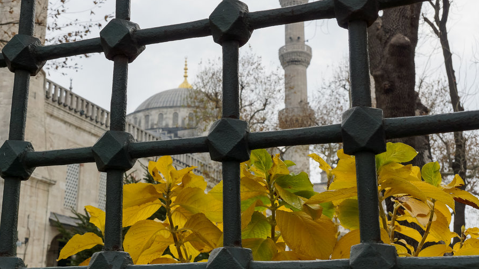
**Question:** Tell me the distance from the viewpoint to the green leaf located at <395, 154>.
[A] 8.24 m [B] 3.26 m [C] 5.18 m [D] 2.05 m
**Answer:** [D] 2.05 m

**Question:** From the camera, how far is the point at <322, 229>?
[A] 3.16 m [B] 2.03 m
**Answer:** [B] 2.03 m

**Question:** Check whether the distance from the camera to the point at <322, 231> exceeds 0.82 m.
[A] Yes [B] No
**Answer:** [A] Yes

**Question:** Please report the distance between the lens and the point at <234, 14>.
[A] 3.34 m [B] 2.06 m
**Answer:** [B] 2.06 m

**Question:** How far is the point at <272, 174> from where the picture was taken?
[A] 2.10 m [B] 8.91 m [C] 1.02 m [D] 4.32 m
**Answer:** [A] 2.10 m

